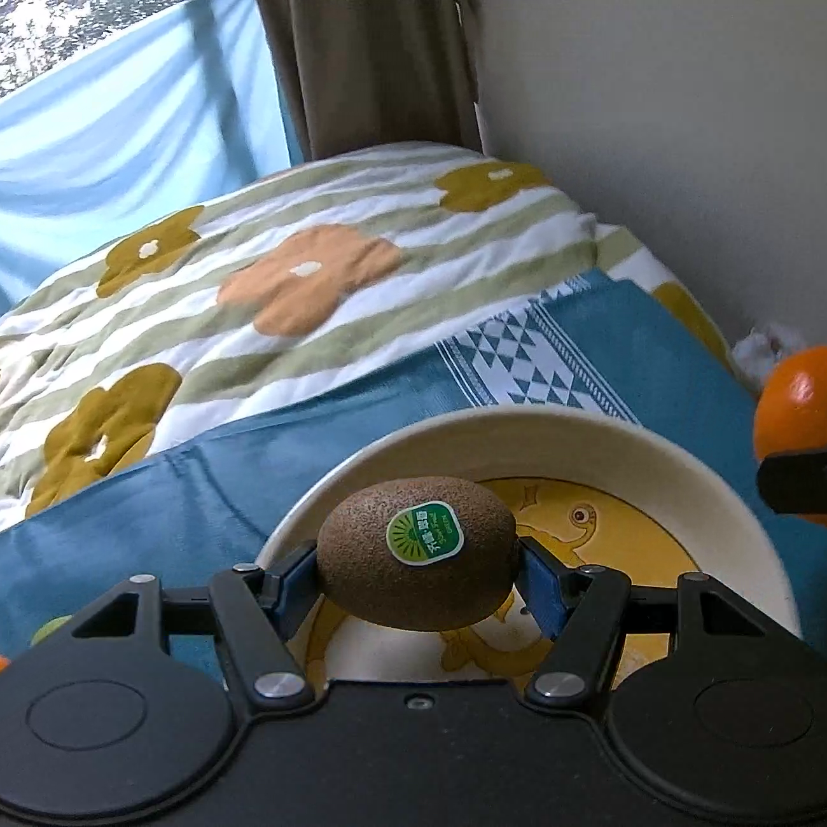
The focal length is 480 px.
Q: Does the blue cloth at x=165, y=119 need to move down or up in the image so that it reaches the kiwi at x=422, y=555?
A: down
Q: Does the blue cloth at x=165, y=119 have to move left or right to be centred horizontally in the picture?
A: right
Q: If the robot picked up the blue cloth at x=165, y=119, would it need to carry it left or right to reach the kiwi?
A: right
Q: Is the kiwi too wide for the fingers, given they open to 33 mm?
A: yes
